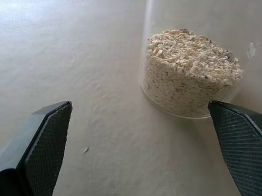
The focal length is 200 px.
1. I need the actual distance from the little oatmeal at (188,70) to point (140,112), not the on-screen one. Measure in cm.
Around 4.0 centimetres.
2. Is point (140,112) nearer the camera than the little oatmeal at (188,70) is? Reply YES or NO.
NO.
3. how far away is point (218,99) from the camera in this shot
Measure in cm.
Around 11.3 centimetres.
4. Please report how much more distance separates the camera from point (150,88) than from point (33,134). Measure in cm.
Around 6.2 centimetres.
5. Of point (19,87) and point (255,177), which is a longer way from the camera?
Point (19,87).
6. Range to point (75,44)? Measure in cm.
Around 16.3 centimetres.
